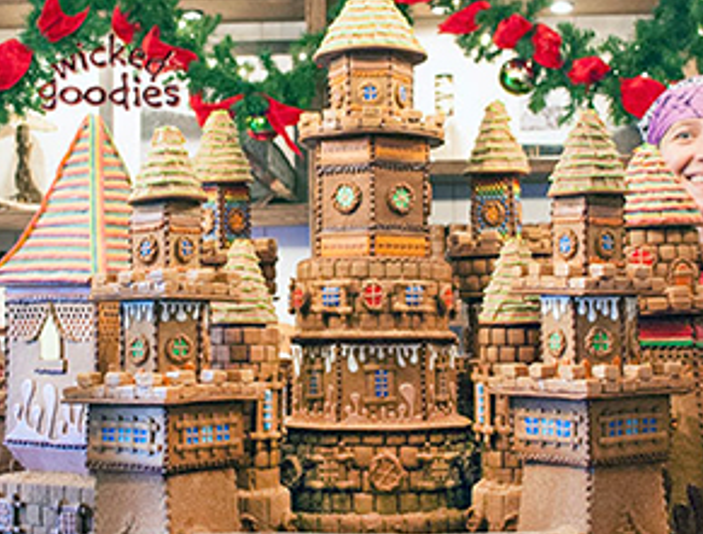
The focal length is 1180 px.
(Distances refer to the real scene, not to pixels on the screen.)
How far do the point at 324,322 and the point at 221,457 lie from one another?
0.42m

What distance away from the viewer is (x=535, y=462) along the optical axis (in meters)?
2.23

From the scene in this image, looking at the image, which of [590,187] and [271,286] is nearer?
[590,187]

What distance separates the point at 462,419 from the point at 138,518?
0.75 m

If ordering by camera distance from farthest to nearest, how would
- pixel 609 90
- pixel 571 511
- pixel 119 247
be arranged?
pixel 609 90 > pixel 119 247 > pixel 571 511

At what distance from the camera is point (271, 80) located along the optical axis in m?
4.92

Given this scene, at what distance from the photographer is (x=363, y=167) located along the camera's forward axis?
2.61 meters

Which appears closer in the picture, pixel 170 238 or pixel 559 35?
pixel 170 238

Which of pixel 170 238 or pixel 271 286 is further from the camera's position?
pixel 271 286

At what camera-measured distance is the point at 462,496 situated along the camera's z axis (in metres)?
2.61

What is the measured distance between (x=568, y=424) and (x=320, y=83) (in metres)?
3.18

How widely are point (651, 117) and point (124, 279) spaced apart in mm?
1555

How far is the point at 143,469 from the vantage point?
2.21m

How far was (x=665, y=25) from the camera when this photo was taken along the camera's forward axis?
16.5ft

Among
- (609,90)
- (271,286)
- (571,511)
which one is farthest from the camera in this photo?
(609,90)

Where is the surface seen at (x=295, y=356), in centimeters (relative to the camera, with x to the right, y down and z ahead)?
(-14, 23, 298)

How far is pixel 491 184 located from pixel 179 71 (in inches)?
92.9

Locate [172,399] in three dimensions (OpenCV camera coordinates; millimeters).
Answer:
(-327, 243, 2165)

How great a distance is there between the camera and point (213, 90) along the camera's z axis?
4.92m

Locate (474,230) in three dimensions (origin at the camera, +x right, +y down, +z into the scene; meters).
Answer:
(0.32, -0.09, 3.00)

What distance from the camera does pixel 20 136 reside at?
217 inches

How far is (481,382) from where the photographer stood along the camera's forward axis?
8.16ft

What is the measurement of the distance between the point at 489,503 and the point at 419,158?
79 cm
